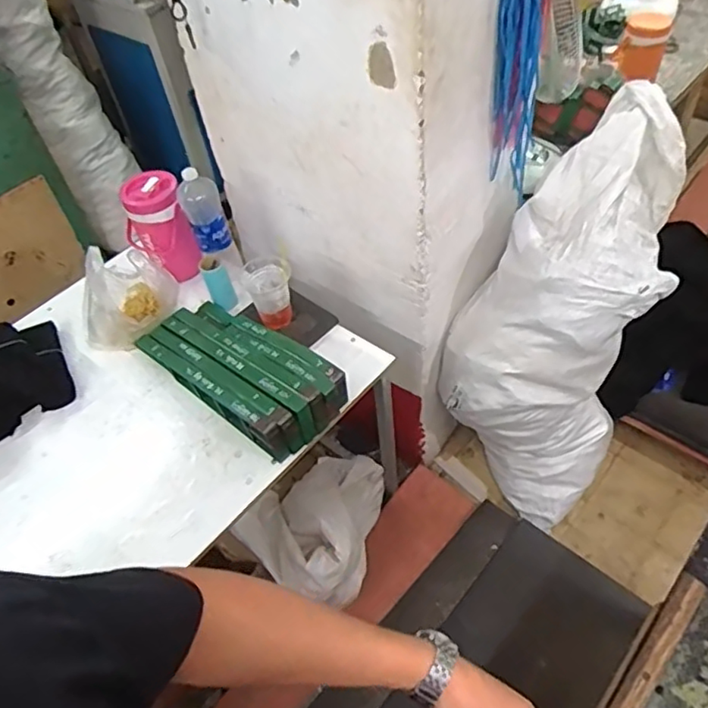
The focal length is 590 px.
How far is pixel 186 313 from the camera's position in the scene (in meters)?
1.39

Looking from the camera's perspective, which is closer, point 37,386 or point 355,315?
point 37,386

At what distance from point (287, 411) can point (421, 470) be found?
85.6 cm

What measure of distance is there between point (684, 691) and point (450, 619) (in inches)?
38.55

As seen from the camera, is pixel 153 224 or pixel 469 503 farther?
pixel 469 503

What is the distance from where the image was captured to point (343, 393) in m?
1.17

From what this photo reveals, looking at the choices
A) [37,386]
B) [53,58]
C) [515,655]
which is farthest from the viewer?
[53,58]

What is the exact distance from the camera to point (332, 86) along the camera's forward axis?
109.7 centimetres

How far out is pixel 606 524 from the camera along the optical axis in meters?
1.77

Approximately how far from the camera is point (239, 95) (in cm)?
129.7

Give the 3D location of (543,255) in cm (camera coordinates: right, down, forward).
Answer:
(40.7, -21.1, 128.0)

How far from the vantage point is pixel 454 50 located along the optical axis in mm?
1000

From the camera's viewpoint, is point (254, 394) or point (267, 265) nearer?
point (254, 394)

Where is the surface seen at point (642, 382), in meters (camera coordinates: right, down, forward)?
(0.846, 0.083, 1.743)

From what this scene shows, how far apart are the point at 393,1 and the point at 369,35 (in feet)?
0.22

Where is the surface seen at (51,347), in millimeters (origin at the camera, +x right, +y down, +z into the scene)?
(-687, -15, 1353)

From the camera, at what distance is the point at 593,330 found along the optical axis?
50.58 inches

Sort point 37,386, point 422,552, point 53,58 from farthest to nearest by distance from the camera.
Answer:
1. point 53,58
2. point 422,552
3. point 37,386

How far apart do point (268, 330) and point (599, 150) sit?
795 mm

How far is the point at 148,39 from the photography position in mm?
2260

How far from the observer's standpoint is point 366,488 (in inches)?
66.12

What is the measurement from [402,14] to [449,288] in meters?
0.68

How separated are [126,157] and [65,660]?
2564mm
